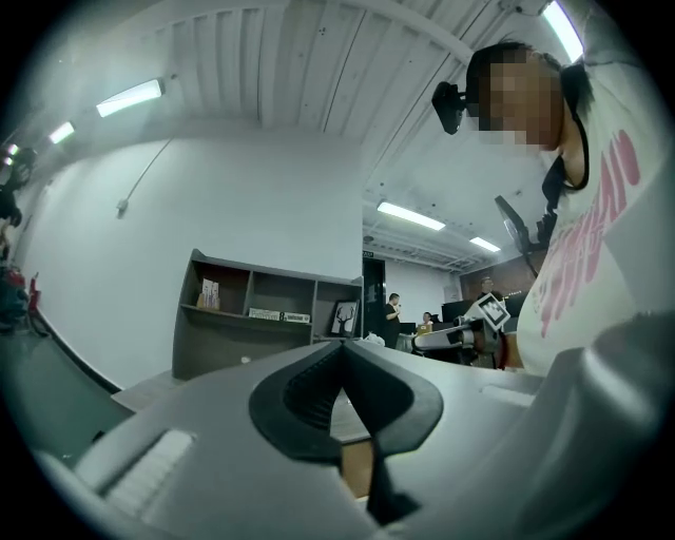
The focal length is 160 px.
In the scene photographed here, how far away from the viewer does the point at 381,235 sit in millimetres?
3187

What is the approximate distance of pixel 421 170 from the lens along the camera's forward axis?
1.79 m

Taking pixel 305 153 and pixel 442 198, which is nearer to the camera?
pixel 305 153

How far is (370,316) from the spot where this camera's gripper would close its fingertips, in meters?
3.82

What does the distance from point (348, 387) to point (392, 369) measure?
1.92 inches

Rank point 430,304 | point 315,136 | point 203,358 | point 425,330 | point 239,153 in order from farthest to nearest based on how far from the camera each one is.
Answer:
1. point 430,304
2. point 425,330
3. point 315,136
4. point 239,153
5. point 203,358

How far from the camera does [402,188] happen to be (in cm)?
212.8

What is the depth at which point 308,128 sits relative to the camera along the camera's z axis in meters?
1.36

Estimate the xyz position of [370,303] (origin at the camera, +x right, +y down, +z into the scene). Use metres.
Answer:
(0.746, 0.944, 3.793)

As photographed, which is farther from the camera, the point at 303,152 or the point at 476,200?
the point at 476,200

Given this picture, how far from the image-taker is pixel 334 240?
1.03m

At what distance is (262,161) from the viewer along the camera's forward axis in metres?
1.06

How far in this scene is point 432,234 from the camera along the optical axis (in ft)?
10.39

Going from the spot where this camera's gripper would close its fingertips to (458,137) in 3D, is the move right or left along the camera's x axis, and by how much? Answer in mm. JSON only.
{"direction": "right", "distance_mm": 1316}

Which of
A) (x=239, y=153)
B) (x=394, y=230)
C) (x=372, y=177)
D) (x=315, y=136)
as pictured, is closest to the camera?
(x=239, y=153)

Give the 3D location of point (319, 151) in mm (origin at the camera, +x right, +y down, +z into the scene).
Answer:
(-194, -1039, 1274)

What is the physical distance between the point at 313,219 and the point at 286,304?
0.57 metres

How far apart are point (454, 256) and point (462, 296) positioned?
1671 mm

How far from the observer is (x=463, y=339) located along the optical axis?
21.0cm

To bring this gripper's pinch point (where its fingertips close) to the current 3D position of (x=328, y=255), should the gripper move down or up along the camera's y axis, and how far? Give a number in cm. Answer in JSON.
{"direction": "up", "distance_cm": 10.9}

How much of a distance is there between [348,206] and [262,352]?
3.619ft

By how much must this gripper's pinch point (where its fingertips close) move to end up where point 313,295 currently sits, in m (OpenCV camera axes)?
(-0.134, 0.096, 0.637)

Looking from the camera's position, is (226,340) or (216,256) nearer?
(226,340)

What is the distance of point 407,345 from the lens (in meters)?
3.16

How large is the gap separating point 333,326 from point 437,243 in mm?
3634

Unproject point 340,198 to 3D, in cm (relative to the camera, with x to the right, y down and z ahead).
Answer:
(-0.1, -50.2, 116.0)

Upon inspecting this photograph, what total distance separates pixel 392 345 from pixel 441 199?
2.82 meters
